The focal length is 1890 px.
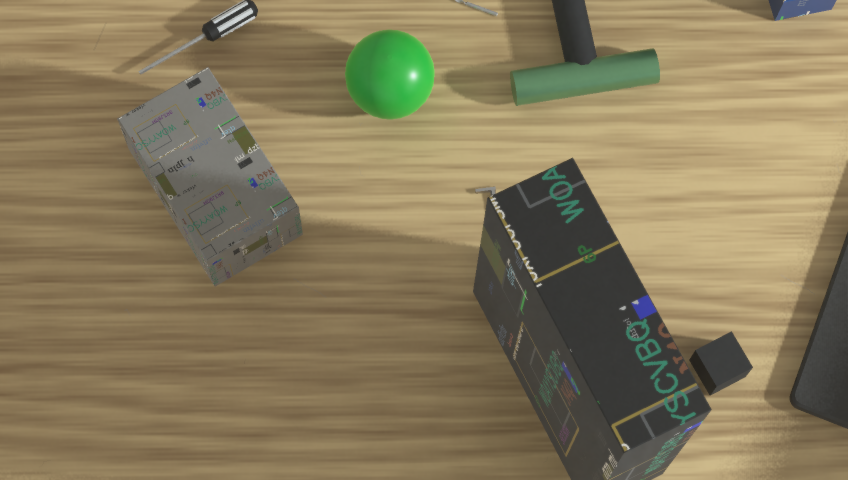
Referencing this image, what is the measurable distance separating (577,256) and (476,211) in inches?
9.73

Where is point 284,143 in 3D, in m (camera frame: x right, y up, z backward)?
(-0.105, 0.073, -1.425)

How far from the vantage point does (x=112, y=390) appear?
1.366 m

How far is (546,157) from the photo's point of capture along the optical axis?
4.677 feet

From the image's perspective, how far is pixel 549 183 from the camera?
1.187m

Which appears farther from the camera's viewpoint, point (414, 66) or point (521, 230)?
point (414, 66)

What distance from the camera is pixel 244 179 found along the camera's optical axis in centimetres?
134.6

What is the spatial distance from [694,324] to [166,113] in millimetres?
415

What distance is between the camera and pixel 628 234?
140.8 centimetres

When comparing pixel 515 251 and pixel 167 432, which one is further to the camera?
pixel 167 432

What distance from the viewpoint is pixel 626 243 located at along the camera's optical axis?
4.614 feet

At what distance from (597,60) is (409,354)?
264 millimetres

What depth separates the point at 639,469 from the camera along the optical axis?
1257mm

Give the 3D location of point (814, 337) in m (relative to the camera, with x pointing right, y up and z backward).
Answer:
(0.284, -0.071, -1.375)

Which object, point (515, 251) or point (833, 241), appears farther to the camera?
point (833, 241)

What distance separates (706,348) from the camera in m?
1.352

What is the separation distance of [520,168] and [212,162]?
0.772 ft
